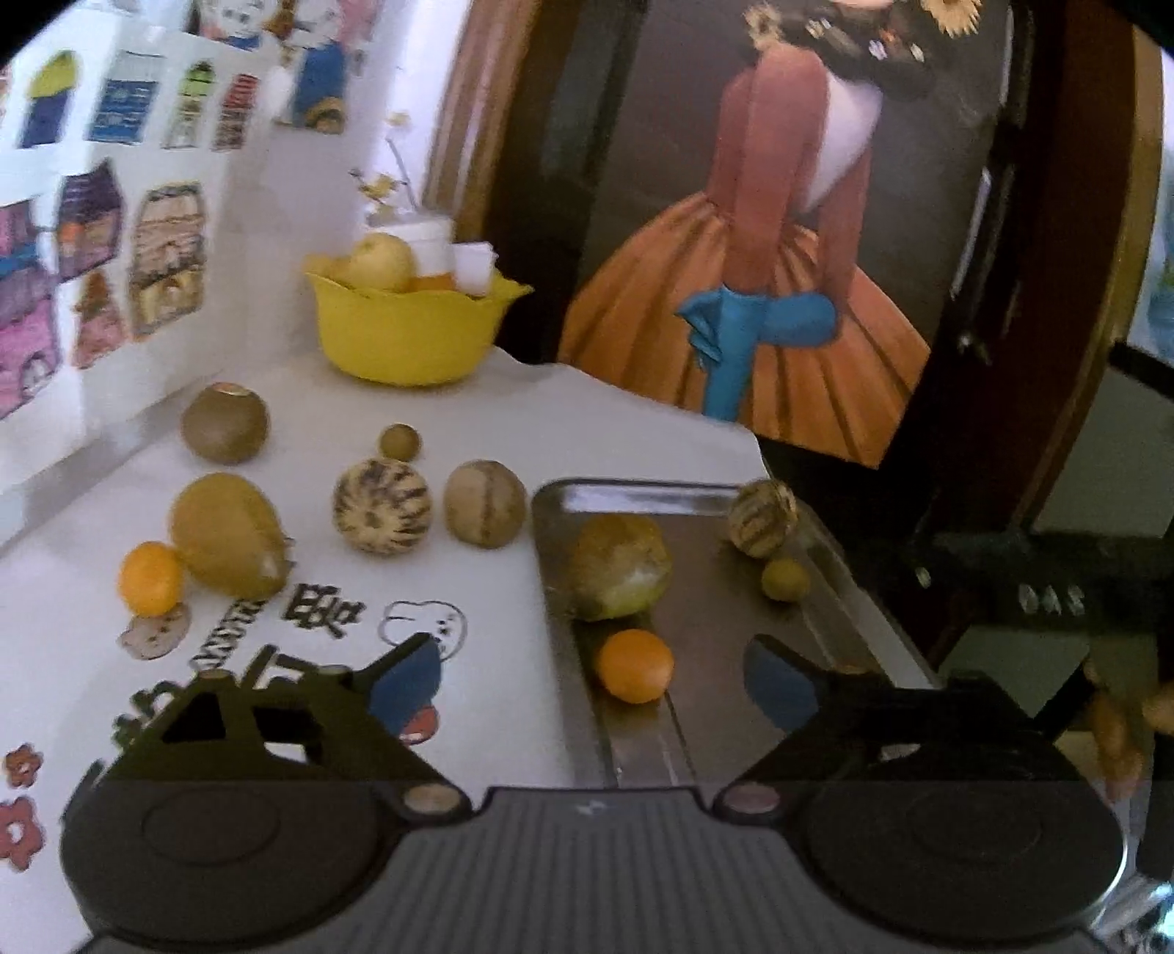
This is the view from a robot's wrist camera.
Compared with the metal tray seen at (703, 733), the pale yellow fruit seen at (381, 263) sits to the left in the photo.
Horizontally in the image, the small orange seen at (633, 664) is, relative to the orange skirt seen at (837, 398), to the left.
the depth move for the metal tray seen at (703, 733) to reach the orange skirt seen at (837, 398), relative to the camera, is farther
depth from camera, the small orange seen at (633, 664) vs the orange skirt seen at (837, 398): closer
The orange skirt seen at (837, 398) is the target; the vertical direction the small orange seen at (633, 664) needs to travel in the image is up.
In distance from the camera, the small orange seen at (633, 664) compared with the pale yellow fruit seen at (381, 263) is closer.
